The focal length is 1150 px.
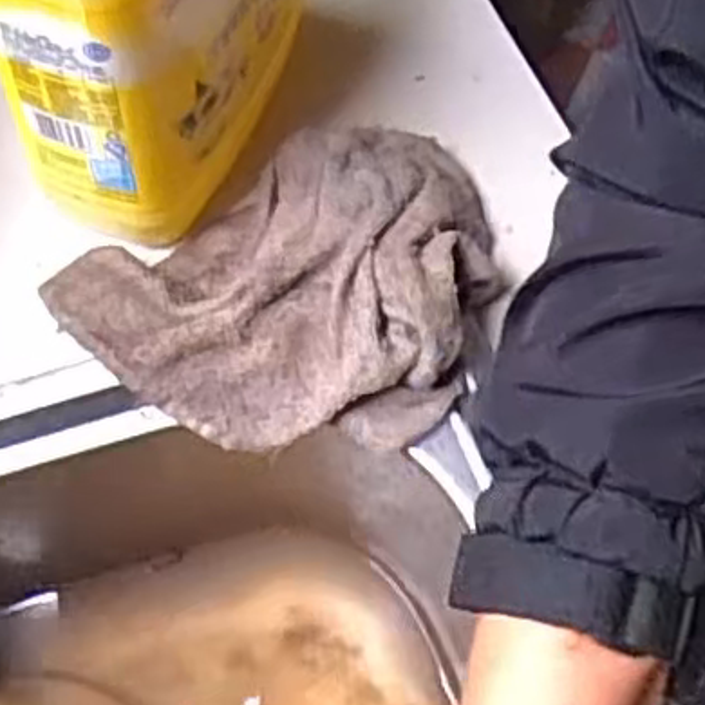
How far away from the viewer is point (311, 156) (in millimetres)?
519

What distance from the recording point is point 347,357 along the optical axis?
0.480 m

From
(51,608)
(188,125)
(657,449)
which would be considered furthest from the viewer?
(51,608)

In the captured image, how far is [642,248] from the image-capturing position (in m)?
0.337

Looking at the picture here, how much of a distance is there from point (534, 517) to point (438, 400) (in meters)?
0.164

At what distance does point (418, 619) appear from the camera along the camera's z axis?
1.977 ft

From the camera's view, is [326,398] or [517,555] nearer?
[517,555]

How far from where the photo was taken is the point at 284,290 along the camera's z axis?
493mm

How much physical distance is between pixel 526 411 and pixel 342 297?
16.0 cm

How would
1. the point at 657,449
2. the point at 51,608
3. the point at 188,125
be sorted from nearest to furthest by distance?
1. the point at 657,449
2. the point at 188,125
3. the point at 51,608

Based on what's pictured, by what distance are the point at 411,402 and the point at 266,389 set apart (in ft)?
0.202

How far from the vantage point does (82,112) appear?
0.433m

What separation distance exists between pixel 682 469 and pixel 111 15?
231mm

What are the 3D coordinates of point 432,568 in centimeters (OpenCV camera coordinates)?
(3.6, 9.7, 55.9)

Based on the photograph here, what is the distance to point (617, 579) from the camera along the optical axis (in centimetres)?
33.0

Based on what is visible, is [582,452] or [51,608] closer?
[582,452]

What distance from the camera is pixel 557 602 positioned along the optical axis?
0.333 meters

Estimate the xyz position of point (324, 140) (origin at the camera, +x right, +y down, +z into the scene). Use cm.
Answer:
(-1.3, -9.7, 52.1)

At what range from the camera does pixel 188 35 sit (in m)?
0.434

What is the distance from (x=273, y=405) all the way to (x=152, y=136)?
0.127 metres

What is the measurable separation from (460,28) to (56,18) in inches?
10.81

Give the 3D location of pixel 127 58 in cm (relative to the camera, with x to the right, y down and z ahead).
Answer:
(-8.2, -10.6, 40.4)

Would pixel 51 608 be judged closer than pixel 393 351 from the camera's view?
No
